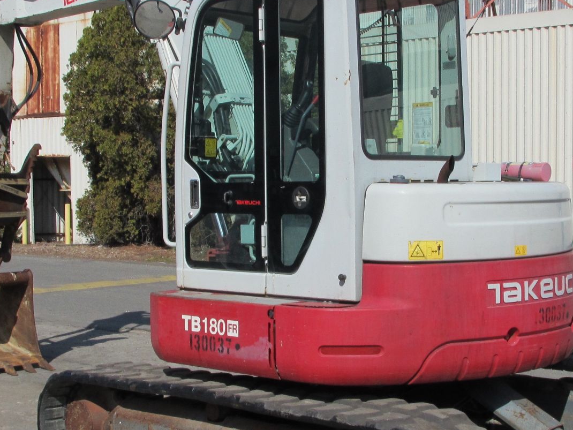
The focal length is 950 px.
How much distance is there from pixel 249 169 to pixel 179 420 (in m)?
1.47

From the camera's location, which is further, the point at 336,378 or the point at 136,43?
the point at 136,43

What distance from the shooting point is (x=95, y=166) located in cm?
2286

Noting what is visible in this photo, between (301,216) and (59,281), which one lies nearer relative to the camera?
(301,216)

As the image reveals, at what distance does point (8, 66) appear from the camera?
8.88 meters

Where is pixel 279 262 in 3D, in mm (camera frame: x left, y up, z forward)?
(34, -253, 5015)

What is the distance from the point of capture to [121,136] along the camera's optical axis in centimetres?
2200

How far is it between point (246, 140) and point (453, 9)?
4.63 ft

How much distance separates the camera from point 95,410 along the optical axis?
5952 mm

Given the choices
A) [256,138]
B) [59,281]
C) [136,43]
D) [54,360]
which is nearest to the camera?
[256,138]

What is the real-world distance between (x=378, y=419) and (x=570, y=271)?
1555 millimetres

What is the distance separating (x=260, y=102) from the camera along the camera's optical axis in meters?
5.07

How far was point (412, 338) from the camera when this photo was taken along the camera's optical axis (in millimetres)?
4522

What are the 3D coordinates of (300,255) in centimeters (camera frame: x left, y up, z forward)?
(-7, -21, 490)

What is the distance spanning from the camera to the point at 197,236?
18.1ft

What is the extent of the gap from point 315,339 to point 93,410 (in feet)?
6.50

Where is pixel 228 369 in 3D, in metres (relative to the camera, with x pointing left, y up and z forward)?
(0.31, -0.83, 5.12)

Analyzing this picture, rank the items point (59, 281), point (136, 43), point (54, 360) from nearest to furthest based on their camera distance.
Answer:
1. point (54, 360)
2. point (59, 281)
3. point (136, 43)

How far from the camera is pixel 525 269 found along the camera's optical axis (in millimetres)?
4819

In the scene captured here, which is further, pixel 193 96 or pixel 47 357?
pixel 47 357

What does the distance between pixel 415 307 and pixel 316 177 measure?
84cm

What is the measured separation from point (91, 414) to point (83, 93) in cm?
1719

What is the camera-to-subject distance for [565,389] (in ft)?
18.6
